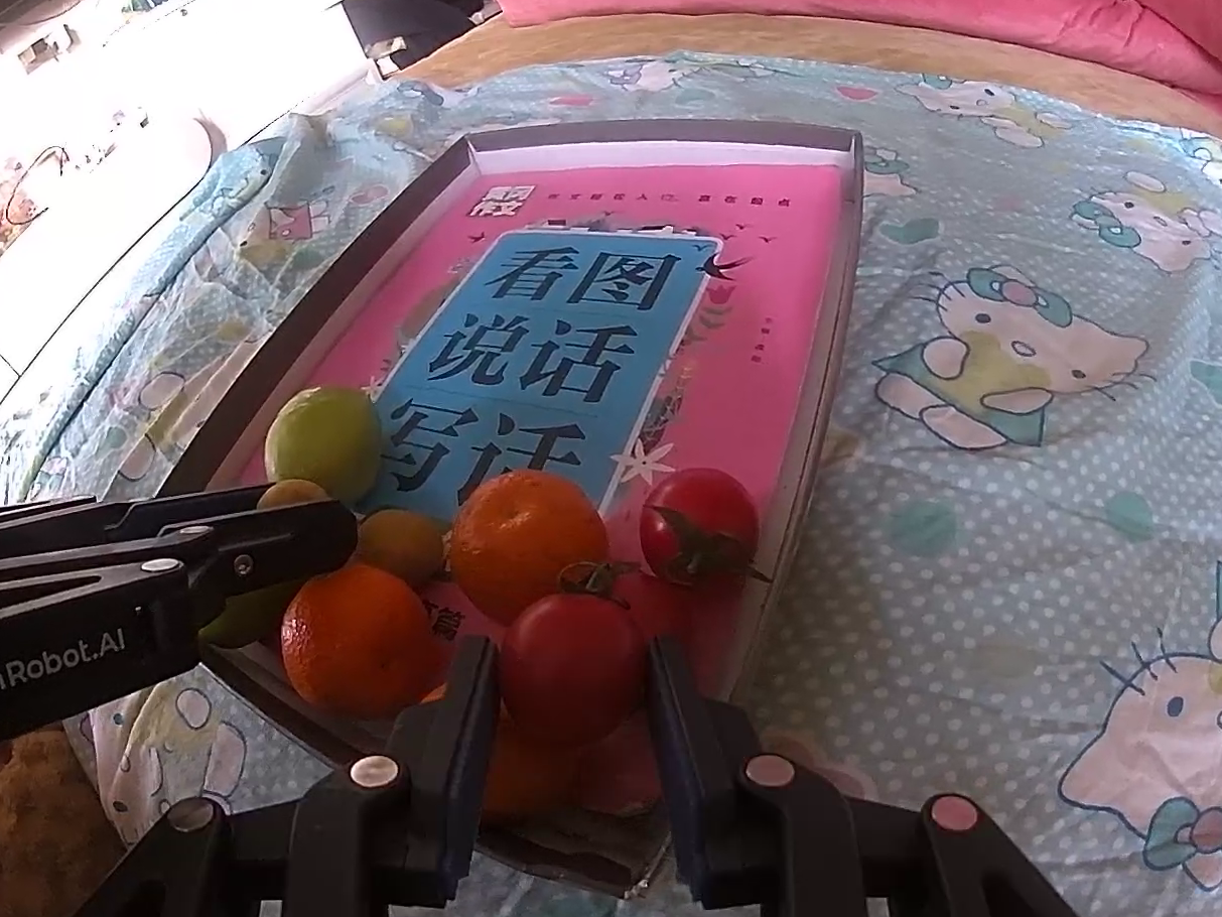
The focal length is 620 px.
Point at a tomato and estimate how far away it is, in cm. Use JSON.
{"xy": [571, 669], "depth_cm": 10.7}
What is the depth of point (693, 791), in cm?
7.6
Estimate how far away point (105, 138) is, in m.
0.81
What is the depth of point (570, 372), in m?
0.22
